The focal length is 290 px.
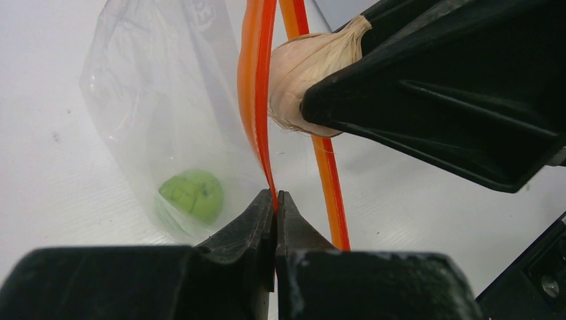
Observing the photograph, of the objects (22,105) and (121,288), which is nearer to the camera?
(121,288)

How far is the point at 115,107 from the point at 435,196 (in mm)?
464

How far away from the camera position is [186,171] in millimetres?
352

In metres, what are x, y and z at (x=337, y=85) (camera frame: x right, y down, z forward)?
(0.018, -0.028, 0.105)

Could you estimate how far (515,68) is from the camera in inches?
3.44

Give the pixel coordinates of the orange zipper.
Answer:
[257, 100]

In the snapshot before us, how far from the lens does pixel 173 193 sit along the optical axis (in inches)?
13.09

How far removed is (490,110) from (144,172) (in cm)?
34.4

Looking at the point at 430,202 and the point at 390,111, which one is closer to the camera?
the point at 390,111

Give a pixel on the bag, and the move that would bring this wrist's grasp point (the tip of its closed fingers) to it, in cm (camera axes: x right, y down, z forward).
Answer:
(153,100), offset (-16.7, -9.8, 22.2)

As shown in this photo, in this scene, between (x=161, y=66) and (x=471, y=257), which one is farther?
(x=471, y=257)

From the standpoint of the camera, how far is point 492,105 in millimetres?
94

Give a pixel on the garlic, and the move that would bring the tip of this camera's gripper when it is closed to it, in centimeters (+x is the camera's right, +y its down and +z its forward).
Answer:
(300,67), offset (1.0, -5.7, -2.8)

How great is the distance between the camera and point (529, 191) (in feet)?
1.624

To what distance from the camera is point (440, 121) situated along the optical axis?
0.338ft

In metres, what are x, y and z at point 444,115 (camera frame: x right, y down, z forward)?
(0.056, -0.017, 0.101)

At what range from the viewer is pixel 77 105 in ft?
1.147

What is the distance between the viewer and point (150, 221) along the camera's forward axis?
1.068 ft

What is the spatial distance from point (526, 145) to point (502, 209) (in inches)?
18.39

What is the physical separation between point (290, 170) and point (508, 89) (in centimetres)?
30.8
